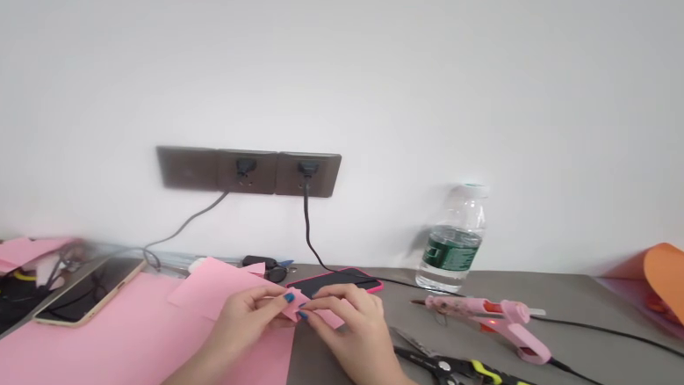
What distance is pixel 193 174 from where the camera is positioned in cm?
36.2

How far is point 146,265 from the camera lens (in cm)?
37.1

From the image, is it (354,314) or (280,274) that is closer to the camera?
(354,314)

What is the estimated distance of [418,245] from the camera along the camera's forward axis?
51.1cm

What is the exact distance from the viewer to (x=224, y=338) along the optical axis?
23.4 cm

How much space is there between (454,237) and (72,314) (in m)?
0.57

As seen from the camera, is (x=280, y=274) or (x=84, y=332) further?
(x=280, y=274)

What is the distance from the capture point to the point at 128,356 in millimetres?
224

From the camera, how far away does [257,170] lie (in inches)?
14.90

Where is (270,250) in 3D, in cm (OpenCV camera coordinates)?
(-12.6, 13.8, 47.5)

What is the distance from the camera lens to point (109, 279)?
39.6 cm

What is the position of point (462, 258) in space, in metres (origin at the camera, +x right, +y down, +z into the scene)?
(0.164, 0.128, 0.446)

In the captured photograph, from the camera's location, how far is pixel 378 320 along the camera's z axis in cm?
29.2

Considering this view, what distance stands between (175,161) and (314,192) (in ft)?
0.68

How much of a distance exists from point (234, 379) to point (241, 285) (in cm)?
16.2

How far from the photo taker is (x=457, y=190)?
452mm

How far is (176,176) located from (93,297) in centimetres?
32.2

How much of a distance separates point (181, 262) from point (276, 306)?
24.0 cm

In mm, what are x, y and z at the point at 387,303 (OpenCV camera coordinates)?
(65, 214, 414)

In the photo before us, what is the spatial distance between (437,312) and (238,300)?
270 mm
